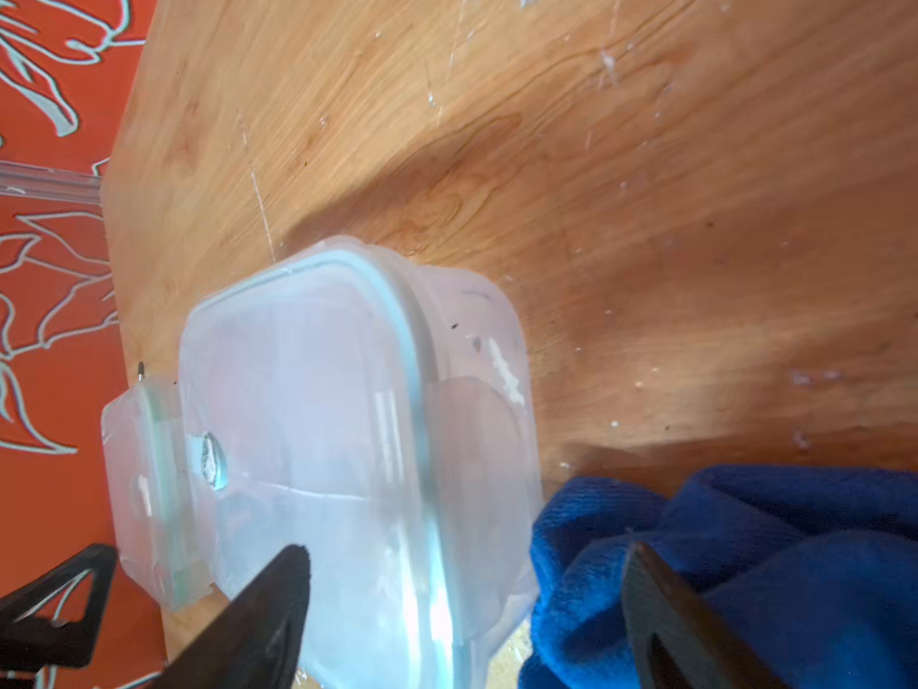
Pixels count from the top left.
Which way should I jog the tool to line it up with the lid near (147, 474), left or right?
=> left
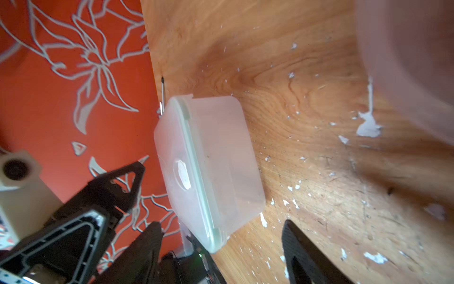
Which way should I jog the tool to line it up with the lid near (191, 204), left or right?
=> left
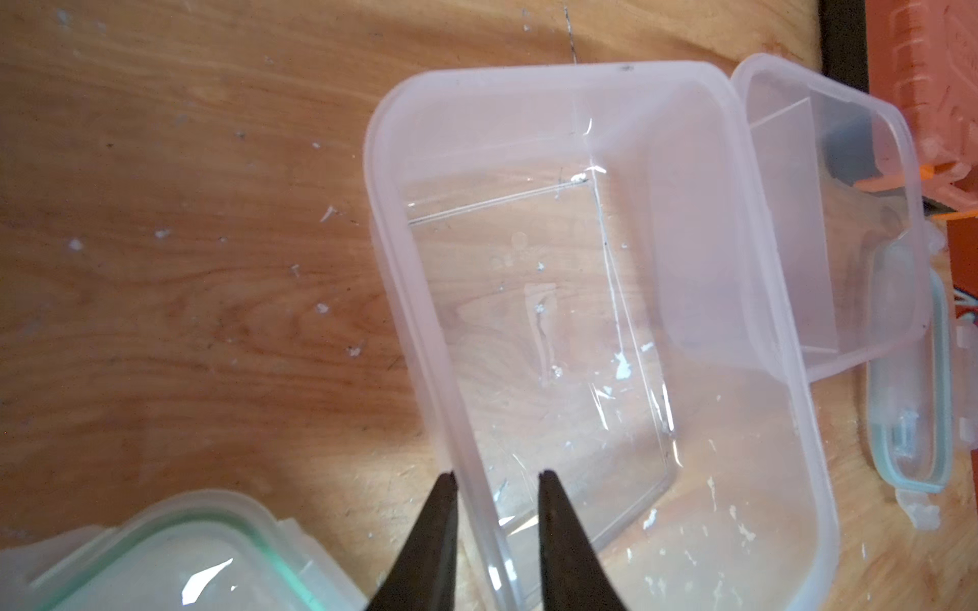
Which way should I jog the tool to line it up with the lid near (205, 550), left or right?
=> left
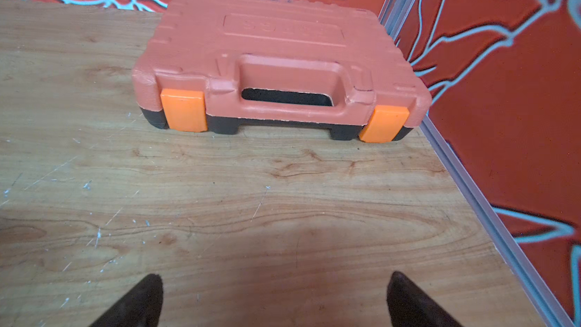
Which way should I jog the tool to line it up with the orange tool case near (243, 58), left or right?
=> left
